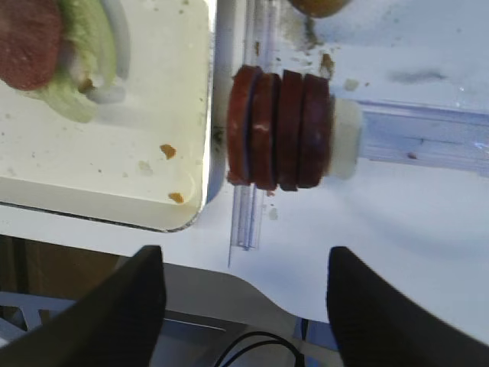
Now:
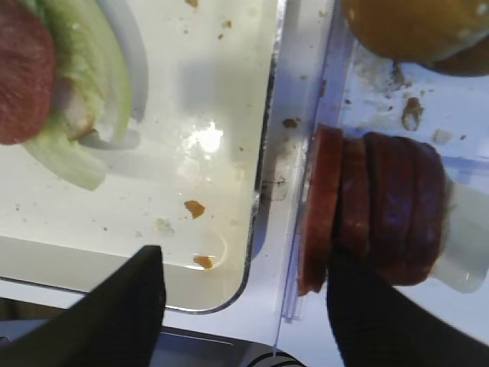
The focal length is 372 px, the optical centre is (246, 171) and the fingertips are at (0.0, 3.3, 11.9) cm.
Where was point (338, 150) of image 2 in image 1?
[251, 74]
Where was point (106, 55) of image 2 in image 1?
[98, 23]
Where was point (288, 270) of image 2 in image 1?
[241, 204]
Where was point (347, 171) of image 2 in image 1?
[256, 88]
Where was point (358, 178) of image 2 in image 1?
[263, 92]
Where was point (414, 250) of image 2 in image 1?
[306, 145]
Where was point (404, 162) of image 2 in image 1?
[298, 82]
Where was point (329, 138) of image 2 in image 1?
[246, 70]
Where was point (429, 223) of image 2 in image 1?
[317, 127]
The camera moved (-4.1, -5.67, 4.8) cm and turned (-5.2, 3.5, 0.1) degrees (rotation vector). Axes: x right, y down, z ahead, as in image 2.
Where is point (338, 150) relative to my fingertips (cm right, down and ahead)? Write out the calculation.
Same point in image 1: (251, 74)
Lens distortion: small
Corrected for the turn = (251, 74) rotated by (5.2, -3.5, -0.1) degrees = (228, 37)
Parallax in y = 37 - 150 = -113 px
Pixels from centre = 37 - 171 = -134 px
Depth = (focal length * move down - pixels from centre * move ahead) / parallax = (372 * (-5.67) - (-134) * 4.8) / (-113) = (-2109.24 - (-643.2)) / (-113) = -1466.04 / (-113) = 13.0 cm
Right of the camera = (x - centre x) * depth / focal length = (338 - 246) * 13.0 / 372 = 3.2 cm
Down from the camera = (y - centre y) * depth / focal length = (150 - 171) * 13.0 / 372 = -0.7 cm
From the fingertips = (right, down, depth) - fingertips = (3.2, -0.7, 13.0) - (0.0, 3.3, 11.9) = (3.2, -4.0, 1.1) cm
Between the fingers? no
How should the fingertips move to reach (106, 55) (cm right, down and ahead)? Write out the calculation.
Same point in image 1: (98, 23)
Lens distortion: small
Corrected for the turn = (98, 23) rotated by (5.2, -3.5, -0.1) degrees = (64, -22)
Parallax in y = -22 - 55 = -77 px
Pixels from centre = -22 - 171 = -193 px
Depth = (focal length * move down - pixels from centre * move ahead) / parallax = (372 * (-5.67) - (-193) * 4.8) / (-77) = (-2109.24 - (-926.4)) / (-77) = -1182.84 / (-77) = 15.4 cm
Right of the camera = (x - centre x) * depth / focal length = (106 - 246) * 15.4 / 372 = -5.8 cm
Down from the camera = (y - centre y) * depth / focal length = (55 - 171) * 15.4 / 372 = -4.8 cm
From the fingertips = (right, down, depth) - fingertips = (-5.8, -4.8, 15.4) - (0.0, 3.3, 11.9) = (-5.8, -8.1, 3.5) cm
Between the fingers? no
